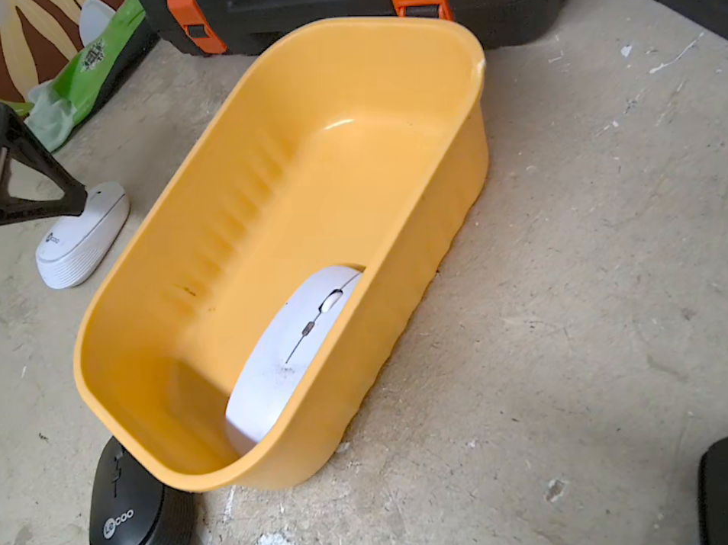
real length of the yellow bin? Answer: About 252 millimeters, I think.
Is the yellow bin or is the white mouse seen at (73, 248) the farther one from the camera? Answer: I'd go with the white mouse.
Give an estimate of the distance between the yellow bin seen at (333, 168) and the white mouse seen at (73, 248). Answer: Somewhere around 222 millimeters.
